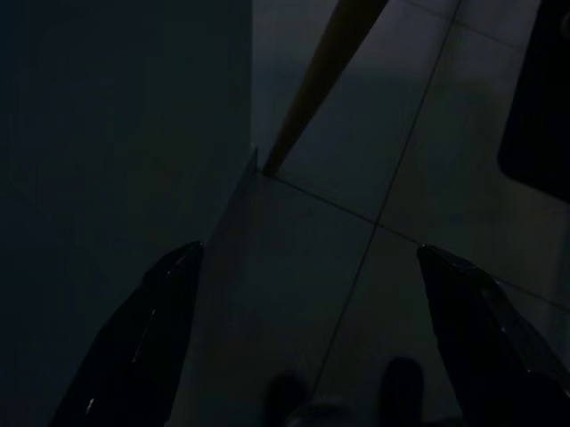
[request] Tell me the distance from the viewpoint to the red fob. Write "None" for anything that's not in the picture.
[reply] None
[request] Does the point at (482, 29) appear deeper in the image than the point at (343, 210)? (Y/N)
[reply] Y
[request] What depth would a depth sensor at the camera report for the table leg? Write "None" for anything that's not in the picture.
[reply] about 49.5 centimeters
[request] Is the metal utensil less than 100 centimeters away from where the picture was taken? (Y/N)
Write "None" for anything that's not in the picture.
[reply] None
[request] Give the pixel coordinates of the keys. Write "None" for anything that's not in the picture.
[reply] None
